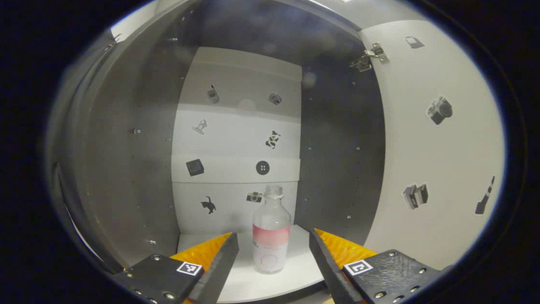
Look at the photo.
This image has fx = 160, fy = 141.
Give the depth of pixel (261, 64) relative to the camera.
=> I'd estimate 16.7 in.
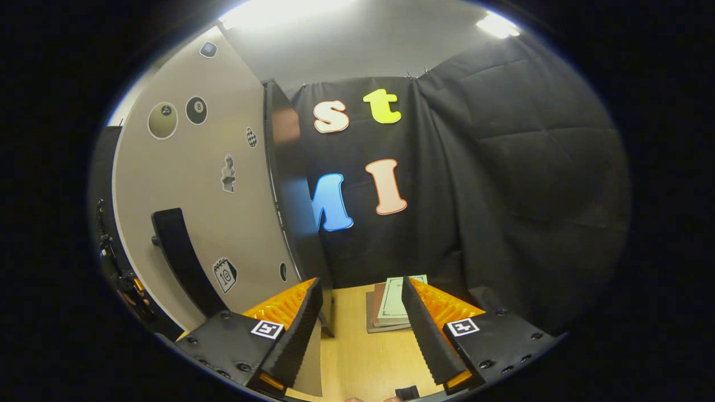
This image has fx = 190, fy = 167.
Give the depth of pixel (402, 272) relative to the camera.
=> I'd estimate 35.3 in.
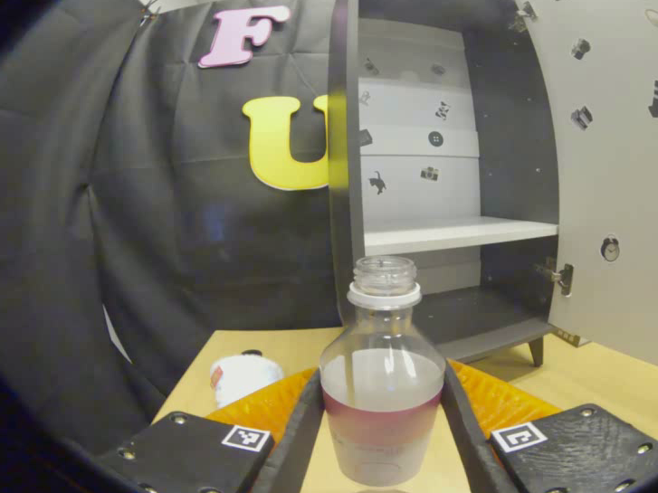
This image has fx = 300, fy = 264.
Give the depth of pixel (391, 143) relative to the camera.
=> I'd estimate 24.0 in.
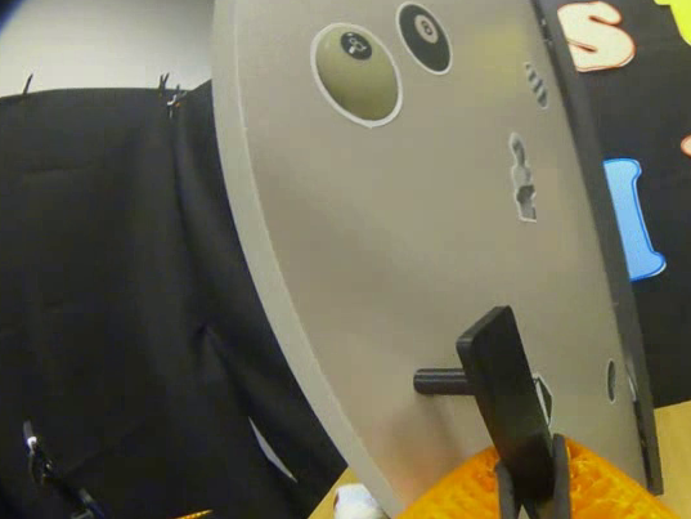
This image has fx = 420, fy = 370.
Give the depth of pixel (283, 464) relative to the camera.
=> I'd estimate 42.2 in.
